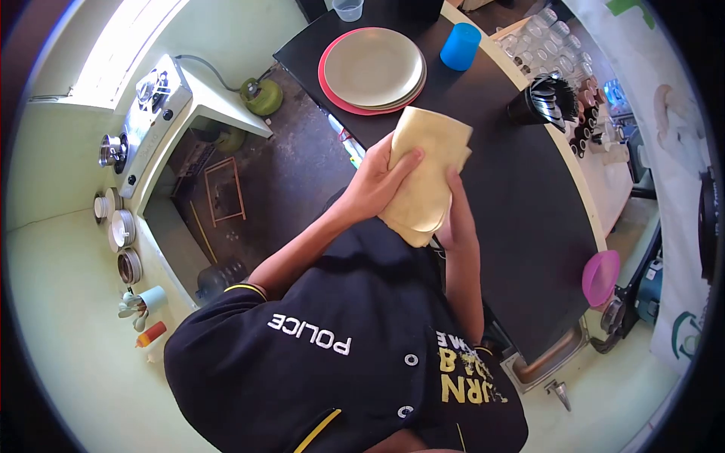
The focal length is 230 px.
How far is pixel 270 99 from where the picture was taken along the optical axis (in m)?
1.260

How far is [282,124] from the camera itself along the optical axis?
1455 millimetres

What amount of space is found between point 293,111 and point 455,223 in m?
1.489

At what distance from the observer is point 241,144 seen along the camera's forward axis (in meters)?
1.499

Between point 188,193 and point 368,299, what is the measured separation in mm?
2147

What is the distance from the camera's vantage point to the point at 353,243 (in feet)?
1.384

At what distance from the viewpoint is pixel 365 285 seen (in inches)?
11.54

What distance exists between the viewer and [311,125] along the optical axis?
4.753 feet

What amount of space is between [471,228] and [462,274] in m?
0.081

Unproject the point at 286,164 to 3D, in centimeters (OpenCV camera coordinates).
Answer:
(-53.5, -42.8, 152.5)

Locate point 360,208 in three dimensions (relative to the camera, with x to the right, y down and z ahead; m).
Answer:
(-0.004, -0.022, 0.300)

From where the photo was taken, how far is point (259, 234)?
1.704 meters

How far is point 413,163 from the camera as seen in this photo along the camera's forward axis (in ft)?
0.905

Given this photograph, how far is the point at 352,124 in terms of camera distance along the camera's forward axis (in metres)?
0.443

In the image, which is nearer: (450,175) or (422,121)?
(422,121)

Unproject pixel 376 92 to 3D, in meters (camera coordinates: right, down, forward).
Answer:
(0.025, -0.249, 0.384)

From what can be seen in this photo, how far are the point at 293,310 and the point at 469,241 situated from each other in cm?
26.5

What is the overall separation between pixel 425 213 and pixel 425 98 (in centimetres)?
31.2

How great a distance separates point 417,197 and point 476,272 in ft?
0.577
